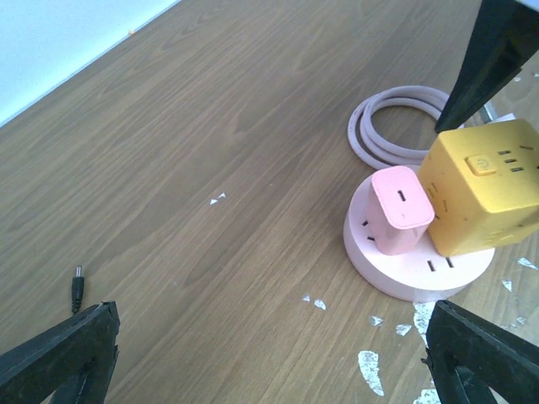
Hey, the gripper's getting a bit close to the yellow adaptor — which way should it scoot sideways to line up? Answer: right
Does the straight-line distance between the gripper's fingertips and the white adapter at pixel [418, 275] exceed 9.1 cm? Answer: Yes.
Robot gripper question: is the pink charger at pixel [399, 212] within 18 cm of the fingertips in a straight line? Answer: Yes.
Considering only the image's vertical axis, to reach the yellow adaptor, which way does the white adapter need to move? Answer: up
